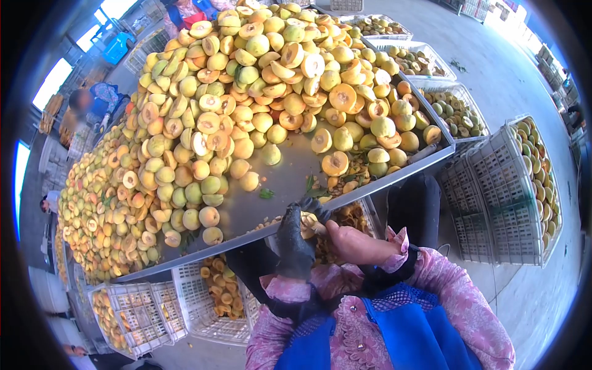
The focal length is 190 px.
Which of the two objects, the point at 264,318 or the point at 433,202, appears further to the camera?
the point at 433,202

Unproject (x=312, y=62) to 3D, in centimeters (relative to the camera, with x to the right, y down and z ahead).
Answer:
(1.9, -29.5, 36.5)

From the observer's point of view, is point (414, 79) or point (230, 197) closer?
point (230, 197)

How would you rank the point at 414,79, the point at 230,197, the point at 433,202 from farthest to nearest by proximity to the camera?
the point at 414,79 → the point at 230,197 → the point at 433,202

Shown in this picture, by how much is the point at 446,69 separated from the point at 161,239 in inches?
63.15

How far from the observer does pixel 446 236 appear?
77.8 cm

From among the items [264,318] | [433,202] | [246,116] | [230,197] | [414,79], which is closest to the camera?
[264,318]

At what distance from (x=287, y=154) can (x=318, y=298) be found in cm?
37.9

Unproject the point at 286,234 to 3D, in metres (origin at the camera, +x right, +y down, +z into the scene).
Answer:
(-0.031, 0.078, 0.327)

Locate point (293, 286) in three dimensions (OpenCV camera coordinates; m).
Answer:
(-0.021, 0.176, 0.313)

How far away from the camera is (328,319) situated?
0.24 meters

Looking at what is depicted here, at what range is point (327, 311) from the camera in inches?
10.53

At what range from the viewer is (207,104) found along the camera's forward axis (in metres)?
0.40

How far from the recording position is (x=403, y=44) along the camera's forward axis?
0.77 metres

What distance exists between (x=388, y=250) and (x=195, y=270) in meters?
0.87

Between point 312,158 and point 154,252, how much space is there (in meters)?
0.65

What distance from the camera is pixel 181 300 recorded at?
0.58 m

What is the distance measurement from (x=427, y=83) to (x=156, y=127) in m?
1.14

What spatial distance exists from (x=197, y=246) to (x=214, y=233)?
0.11 m

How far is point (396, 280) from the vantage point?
29.2cm

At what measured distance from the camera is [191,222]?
18.07 inches

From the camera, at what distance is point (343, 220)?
634 millimetres

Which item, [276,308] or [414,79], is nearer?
[276,308]
